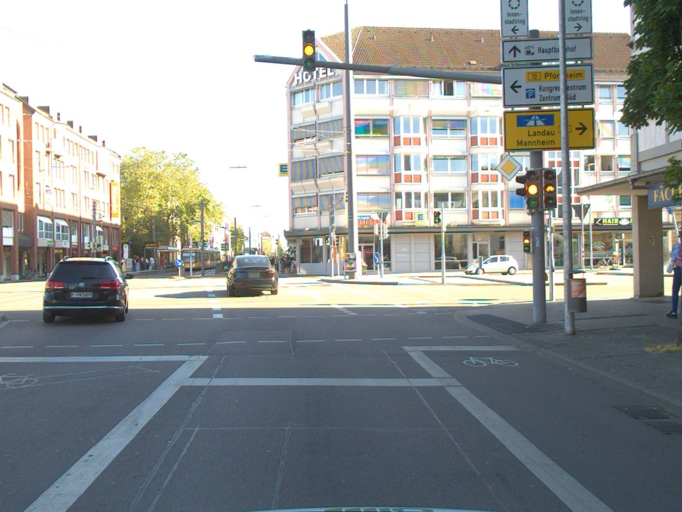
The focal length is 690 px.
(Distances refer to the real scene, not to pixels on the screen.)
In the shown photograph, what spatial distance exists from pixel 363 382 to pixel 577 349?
4.06 m

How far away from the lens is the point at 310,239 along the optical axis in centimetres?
6123

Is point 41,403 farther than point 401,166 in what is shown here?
No

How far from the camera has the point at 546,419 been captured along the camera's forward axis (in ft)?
20.6

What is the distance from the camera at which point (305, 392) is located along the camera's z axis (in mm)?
7458

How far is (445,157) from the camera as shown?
59.0 m

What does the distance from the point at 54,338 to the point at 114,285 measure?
294 centimetres

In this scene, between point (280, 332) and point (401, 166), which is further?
point (401, 166)

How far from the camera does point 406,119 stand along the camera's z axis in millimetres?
58562

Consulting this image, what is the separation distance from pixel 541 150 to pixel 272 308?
8425mm

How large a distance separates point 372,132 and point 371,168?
298cm

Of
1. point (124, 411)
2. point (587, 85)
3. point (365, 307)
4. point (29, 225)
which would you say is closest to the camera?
point (124, 411)

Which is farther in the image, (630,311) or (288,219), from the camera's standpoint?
(288,219)

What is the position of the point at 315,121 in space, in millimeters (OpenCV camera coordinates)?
(-2250, -11186, 60055)

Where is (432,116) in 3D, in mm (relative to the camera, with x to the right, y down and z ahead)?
(7836, -11426, 58941)

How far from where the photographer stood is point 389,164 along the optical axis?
58.3 m

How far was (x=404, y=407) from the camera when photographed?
22.3 feet

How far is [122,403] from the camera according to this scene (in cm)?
688

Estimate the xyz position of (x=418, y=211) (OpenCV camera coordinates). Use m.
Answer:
(6.62, -3.57, 58.37)

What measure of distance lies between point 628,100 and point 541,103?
2.69 meters

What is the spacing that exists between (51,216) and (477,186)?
47972mm

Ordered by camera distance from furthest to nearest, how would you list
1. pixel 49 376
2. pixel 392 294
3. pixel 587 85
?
pixel 392 294, pixel 587 85, pixel 49 376

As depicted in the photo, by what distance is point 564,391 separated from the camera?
299 inches
